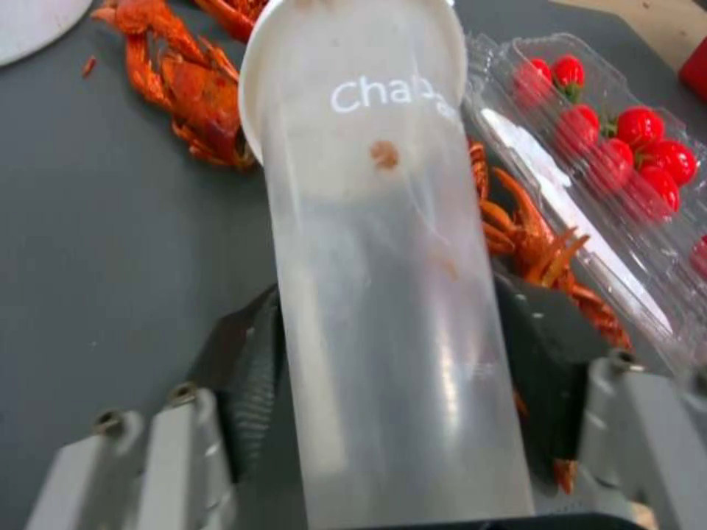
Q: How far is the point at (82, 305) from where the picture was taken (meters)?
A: Approximately 0.131m.
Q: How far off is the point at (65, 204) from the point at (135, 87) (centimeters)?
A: Approximately 6.1cm.
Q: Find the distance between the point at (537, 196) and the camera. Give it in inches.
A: Approximately 7.1in.
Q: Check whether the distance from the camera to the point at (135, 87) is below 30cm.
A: Yes.
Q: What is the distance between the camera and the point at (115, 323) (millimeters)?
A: Approximately 130mm.
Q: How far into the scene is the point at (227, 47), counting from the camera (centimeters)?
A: Approximately 21.7cm.
